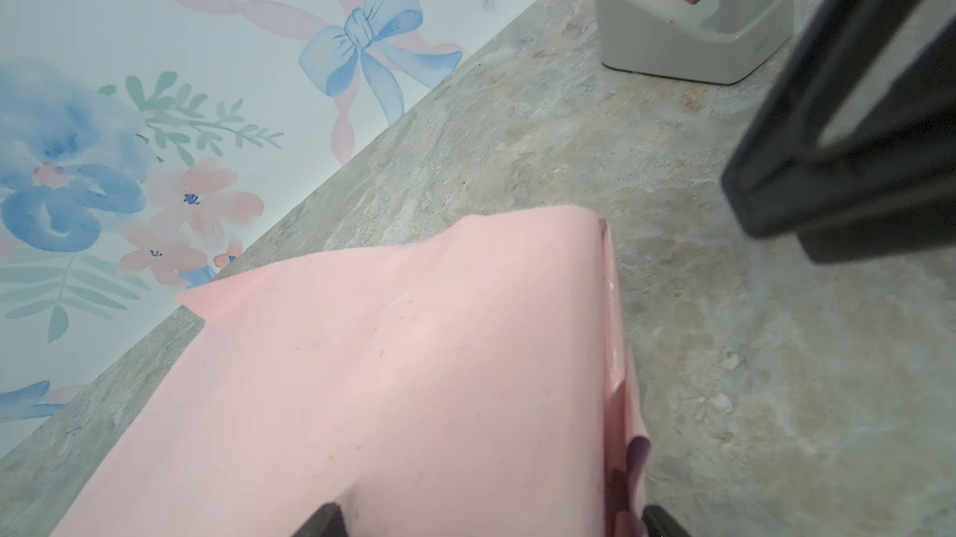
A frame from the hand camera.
How far should the hand move laterally to line up with the pale pink paper seen at (413, 383)? (Unit: centimetres)

Left: 2.2 cm

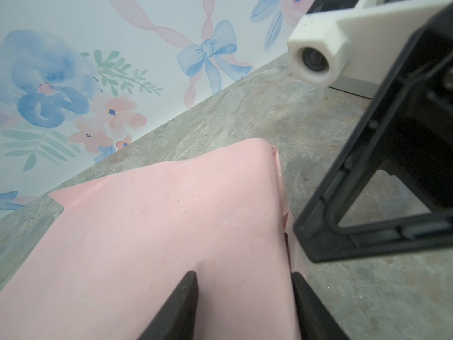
How far should the hand move laterally to line up with the pale pink paper seen at (154, 221)? (Unit: centimetres)

Left: 6.0 cm

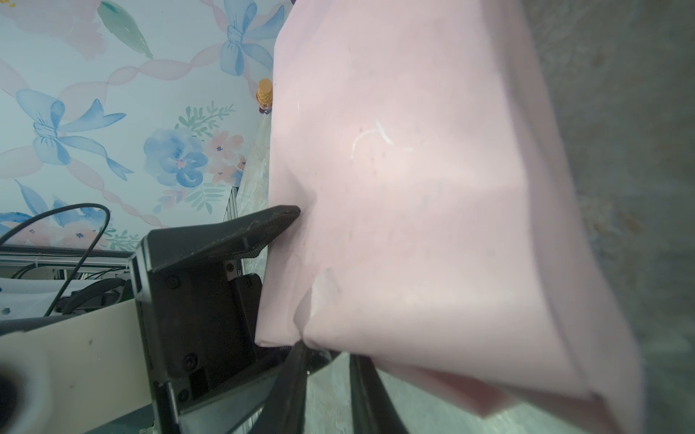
How far should the hand move laterally to line up with the pale pink paper seen at (433, 259)? (Unit: centimetres)

Right: 2.2 cm

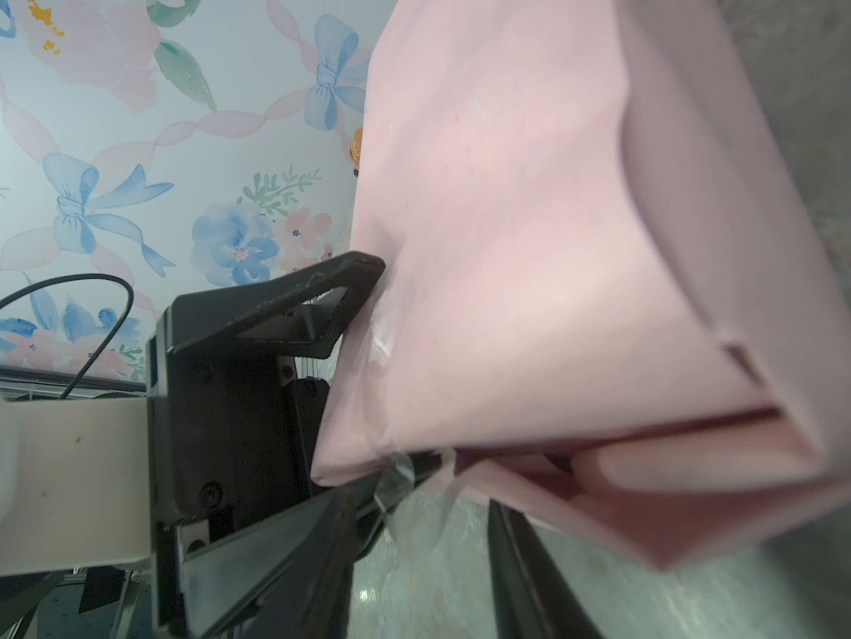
How far should the hand move laterally to line up with the pale pink paper seen at (603, 318)? (Unit: centimetres)

Right: 2.0 cm

